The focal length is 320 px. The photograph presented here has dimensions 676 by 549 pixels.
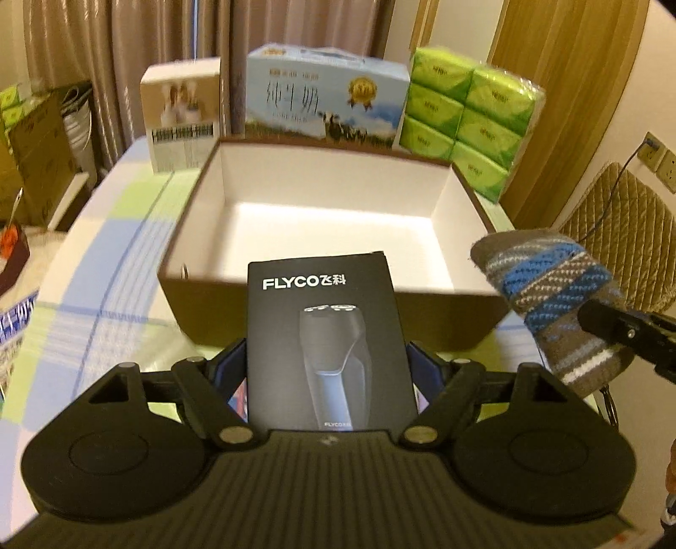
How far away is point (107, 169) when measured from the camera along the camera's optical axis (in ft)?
4.318

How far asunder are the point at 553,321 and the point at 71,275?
53.2cm

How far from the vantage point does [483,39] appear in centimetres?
49.4

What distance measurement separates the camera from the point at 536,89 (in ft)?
1.341

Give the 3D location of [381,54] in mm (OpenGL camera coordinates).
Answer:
(236, 971, -1176)

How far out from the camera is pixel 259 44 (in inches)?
42.36

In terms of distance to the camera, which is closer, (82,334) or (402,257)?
(82,334)

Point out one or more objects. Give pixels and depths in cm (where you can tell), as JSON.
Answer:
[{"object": "padded chair", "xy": [625, 220]}, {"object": "sock", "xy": [549, 295], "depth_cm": 16.3}, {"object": "blue milk carton", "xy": [325, 101], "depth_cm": 47.2}, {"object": "checked cloth", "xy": [105, 253], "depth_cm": 37.0}, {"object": "black FLYCO shaver box", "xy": [323, 338], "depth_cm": 13.4}, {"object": "small beige carton", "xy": [183, 113], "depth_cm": 42.9}]

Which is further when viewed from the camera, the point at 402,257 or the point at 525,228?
the point at 525,228

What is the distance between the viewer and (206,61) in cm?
42.7

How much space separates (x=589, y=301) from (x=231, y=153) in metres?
0.430

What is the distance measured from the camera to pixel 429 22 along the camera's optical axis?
693mm

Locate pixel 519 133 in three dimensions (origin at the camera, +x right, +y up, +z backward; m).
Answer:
(0.343, 0.245, -0.455)

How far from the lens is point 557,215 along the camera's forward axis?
86.7cm

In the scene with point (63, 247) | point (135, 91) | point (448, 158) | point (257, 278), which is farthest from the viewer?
point (135, 91)

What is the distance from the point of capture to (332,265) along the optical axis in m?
0.155

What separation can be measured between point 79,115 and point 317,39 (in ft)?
3.549

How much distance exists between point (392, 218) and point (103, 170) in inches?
62.35
